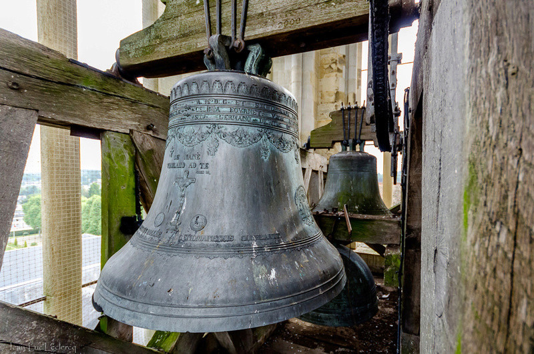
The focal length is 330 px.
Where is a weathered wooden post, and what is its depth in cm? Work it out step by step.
Position in the image: (115, 207)
Edges: (113, 335), (117, 133)
Size in the image = √((117 − 113)² + (335 − 133)²) = 202 px
Actual size ≈ 100.2 cm
Distance = focal length × actual size / size in the image = 330 × 100.2 / 202 = 163.7 cm
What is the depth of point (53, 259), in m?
2.264
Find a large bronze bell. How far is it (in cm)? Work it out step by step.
Position in the image: (223, 219)
Edges: (197, 331), (257, 77)
Size in the image = √((257 − 197)² + (331 − 77)²) = 261 px
Actual size ≈ 93.6 cm
Distance = focal length × actual size / size in the image = 330 × 93.6 / 261 = 118.3 cm
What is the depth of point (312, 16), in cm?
132.4
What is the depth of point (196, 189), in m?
1.222
